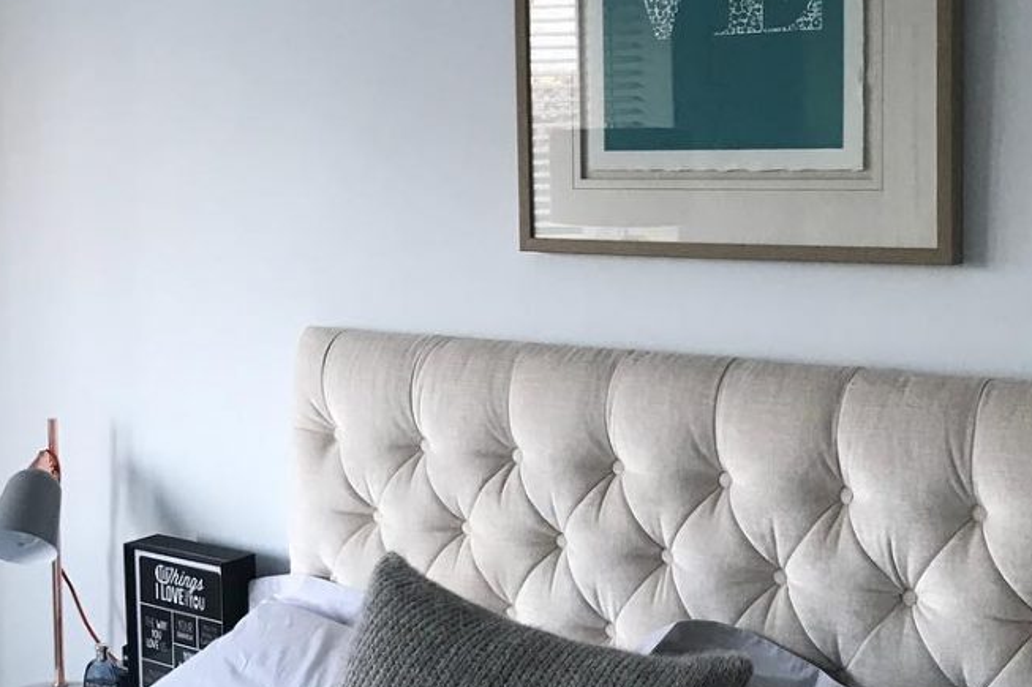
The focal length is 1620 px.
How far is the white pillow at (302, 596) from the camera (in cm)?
244.7
